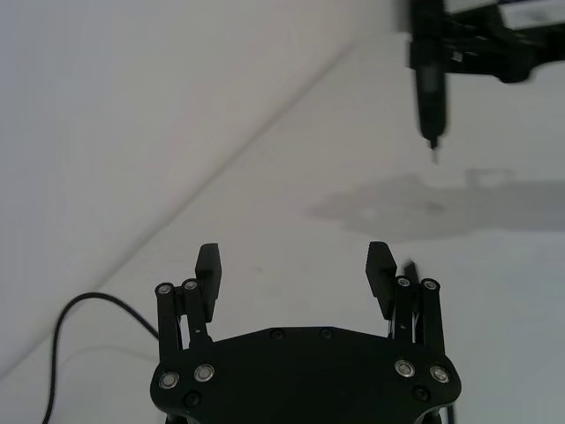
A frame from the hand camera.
closest to cam between the surface at 479,270 and the surface at 86,109? the surface at 479,270
What's the depth of the surface at 486,359 in this frame in cm? A rough figure will do. 24 cm
Which would the camera see as farther away: the surface at 224,38 or the surface at 545,223? the surface at 224,38
The surface at 335,306 — depth in cm? A rough figure will do. 32 cm
How distant is the surface at 486,359 from the surface at 479,270 in cm? A rough figure will do. 7 cm
Say how far the surface at 86,109 is from the surface at 335,306. Give it in cm. A rough figure will do. 34 cm
What's the distance from my viewpoint to the surface at 542,188 in cm? A rough figure will do. 32 cm
